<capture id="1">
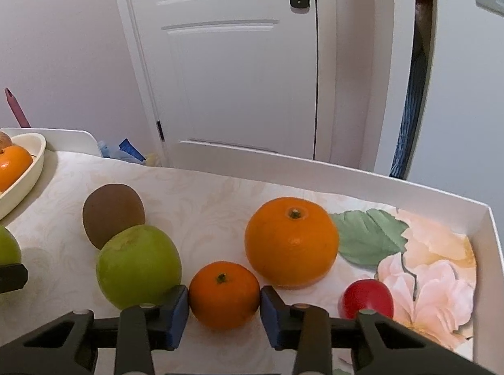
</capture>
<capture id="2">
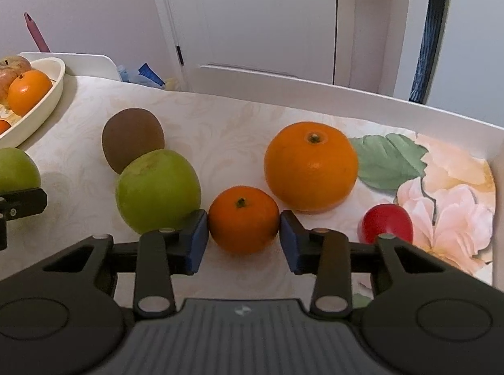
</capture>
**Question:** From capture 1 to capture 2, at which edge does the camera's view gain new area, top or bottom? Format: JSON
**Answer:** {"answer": "bottom"}

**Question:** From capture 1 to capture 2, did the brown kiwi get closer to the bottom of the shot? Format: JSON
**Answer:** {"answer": "no"}

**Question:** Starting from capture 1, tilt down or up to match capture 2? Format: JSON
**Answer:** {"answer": "down"}

